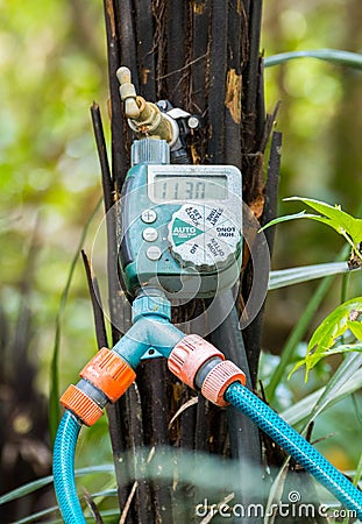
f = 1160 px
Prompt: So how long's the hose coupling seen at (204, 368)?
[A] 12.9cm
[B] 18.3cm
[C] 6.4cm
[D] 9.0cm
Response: C

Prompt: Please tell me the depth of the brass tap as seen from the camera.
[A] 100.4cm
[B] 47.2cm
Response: A

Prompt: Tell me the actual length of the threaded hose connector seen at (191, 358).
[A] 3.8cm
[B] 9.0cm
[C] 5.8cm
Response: A

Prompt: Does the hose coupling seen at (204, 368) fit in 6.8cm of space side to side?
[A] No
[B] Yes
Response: B

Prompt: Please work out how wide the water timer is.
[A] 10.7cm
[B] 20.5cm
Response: A

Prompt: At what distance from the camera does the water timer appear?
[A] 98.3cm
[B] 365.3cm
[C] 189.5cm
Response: A

